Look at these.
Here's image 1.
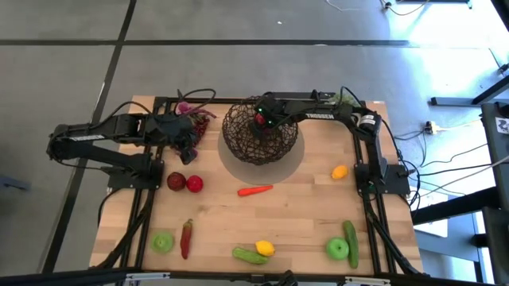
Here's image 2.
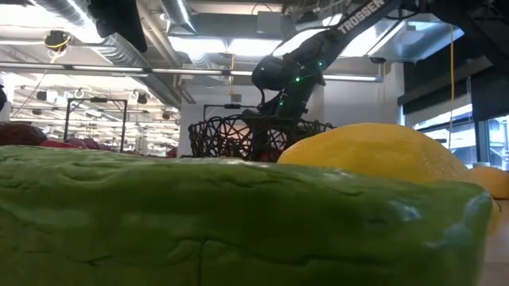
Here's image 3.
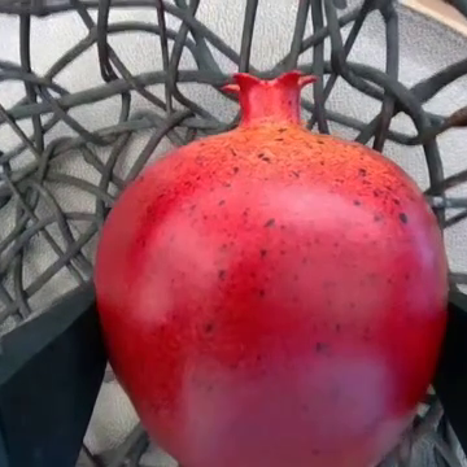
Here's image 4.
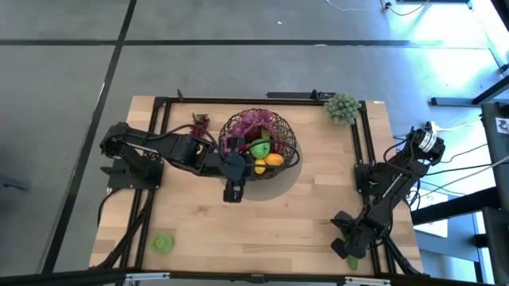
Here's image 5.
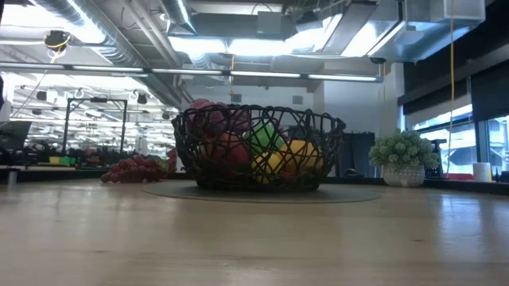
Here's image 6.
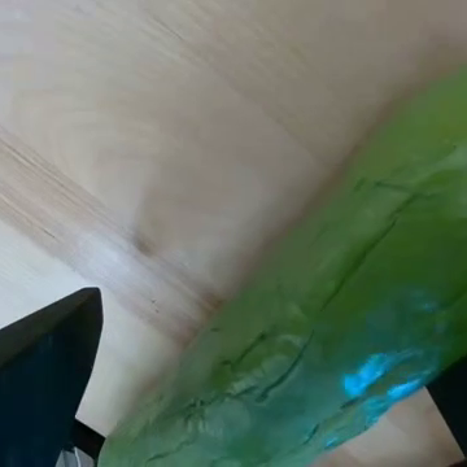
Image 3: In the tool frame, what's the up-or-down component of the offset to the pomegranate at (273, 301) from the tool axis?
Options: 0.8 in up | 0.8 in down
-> 0.8 in up
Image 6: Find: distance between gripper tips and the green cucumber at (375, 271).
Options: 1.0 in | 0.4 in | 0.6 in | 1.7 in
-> 1.7 in
